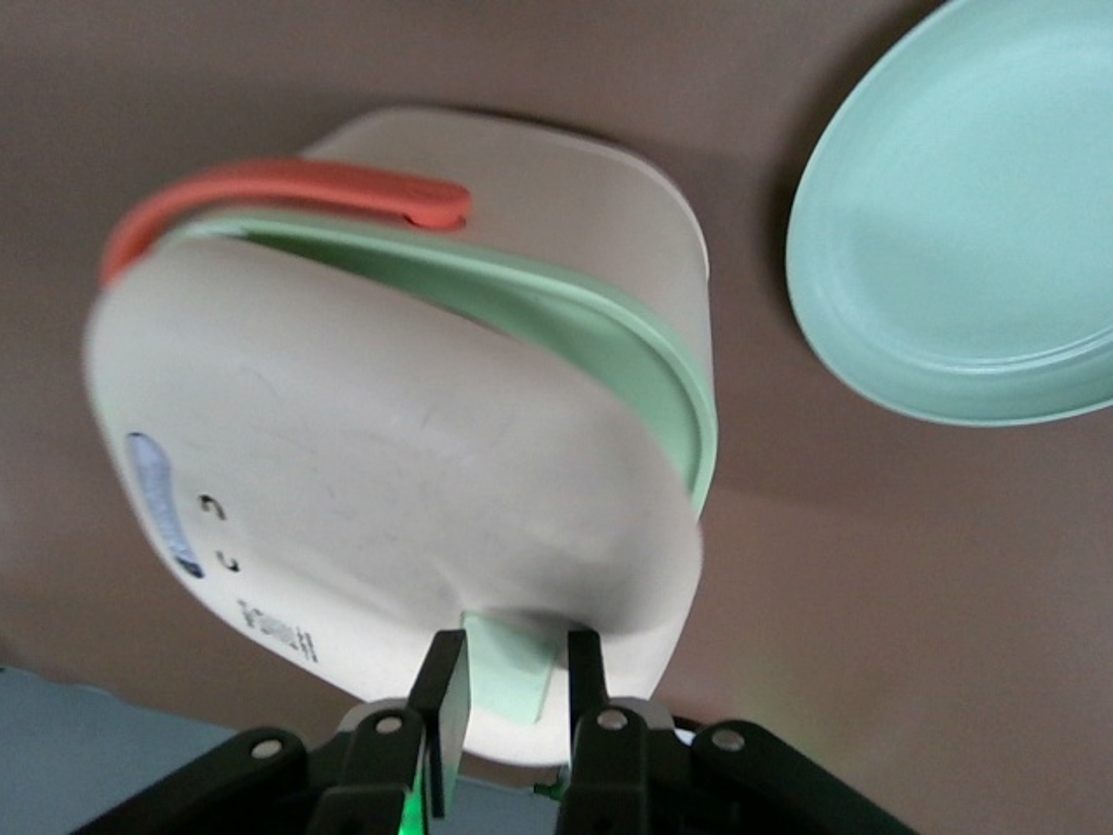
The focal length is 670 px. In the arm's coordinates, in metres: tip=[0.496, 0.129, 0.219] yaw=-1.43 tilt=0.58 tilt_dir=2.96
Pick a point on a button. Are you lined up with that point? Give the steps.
Button: at (515, 658)
Going straight down, the gripper lands at: (524, 640)
Offset right in the picture ~ -0.002 m
Offset up in the picture ~ -0.007 m
Picture right, in the arm's axes = (cos(yaw), sin(yaw)) = (cos(-1.43), sin(-1.43)) = (0.140, -0.990)
Picture up, in the arm's axes = (-sin(yaw), cos(yaw)) = (0.990, 0.140)
Move = offset right * picture right + offset up * picture up = -0.002 * (0.140, -0.990) + (-0.007) * (0.990, 0.140) = (-0.007, 0.001) m
New position = tip + move = (0.496, 0.129) + (-0.007, 0.001) = (0.489, 0.130) m
Length of the move = sqrt((-0.007)**2 + 0.001**2) = 0.007 m
Lined up (within 0.02 m)? 0.007 < 0.02, so yes
